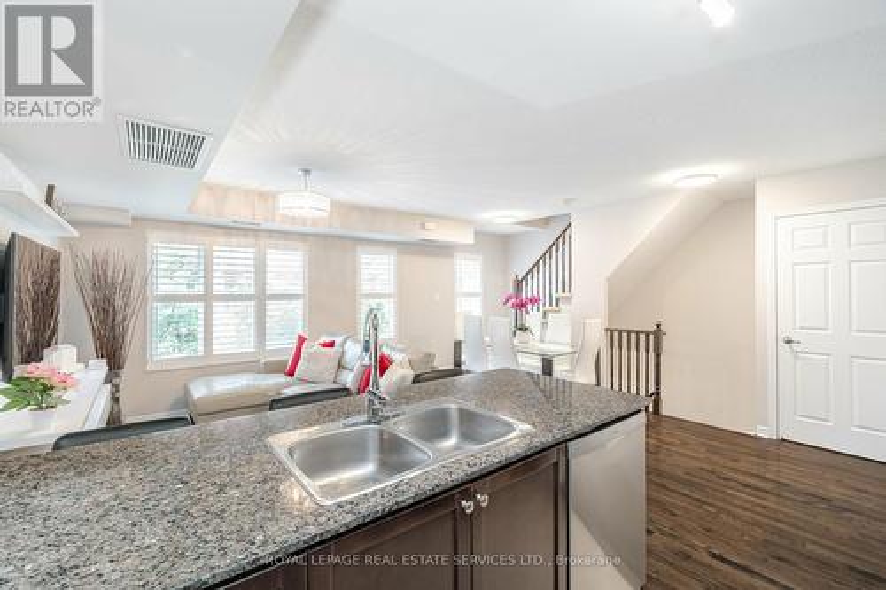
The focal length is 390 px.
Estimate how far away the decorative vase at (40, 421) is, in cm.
166.9
